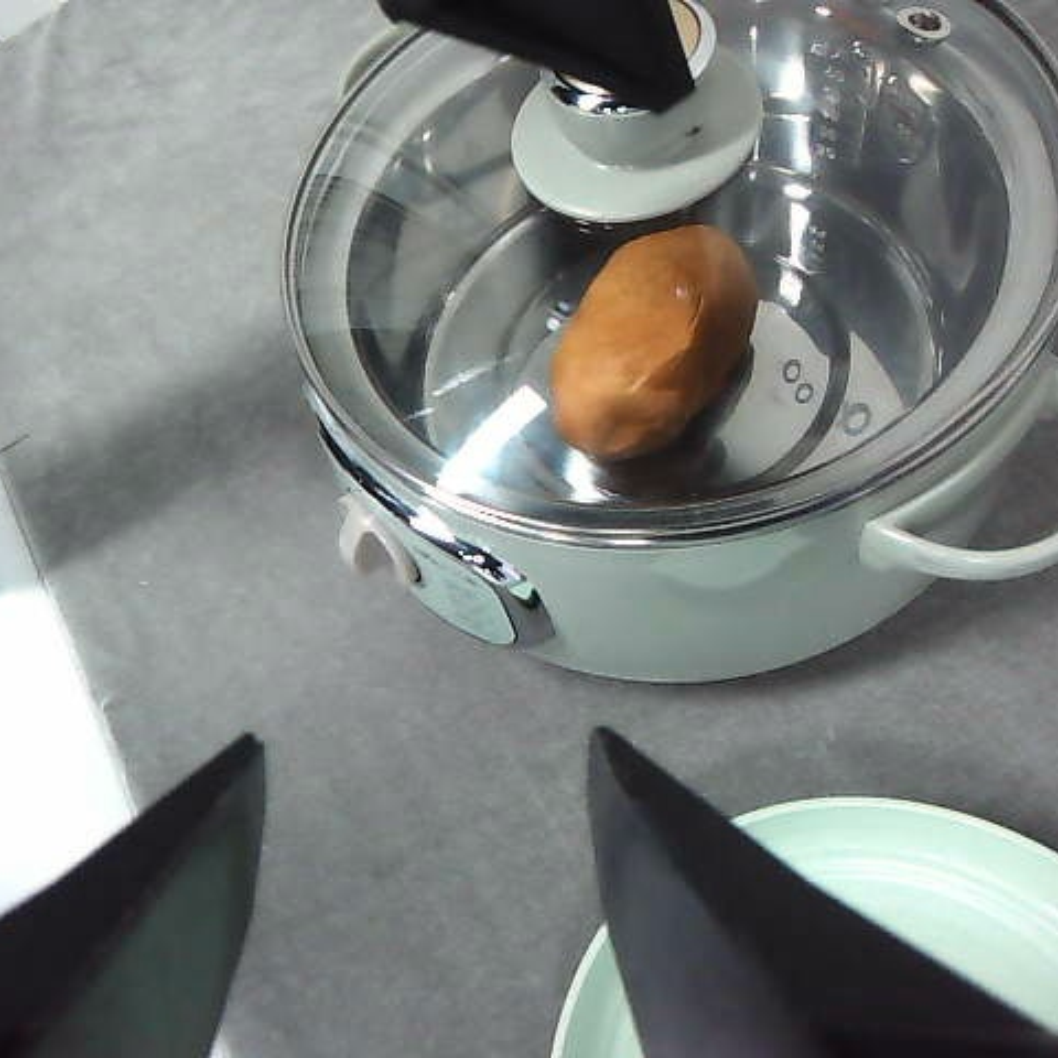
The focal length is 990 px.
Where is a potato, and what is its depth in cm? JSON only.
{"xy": [655, 340], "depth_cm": 32.9}
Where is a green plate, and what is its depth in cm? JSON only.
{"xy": [968, 891], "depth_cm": 31.9}
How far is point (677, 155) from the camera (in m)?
0.28
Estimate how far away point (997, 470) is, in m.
0.28
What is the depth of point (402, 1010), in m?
0.36
